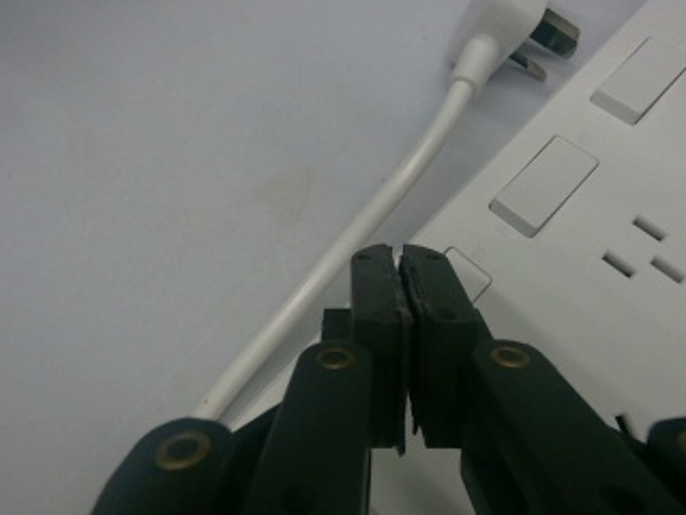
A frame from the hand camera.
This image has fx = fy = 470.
[request] Any idea how wide the small switch @ (650,69) is? (Unit: millimeters)
[reply] 14
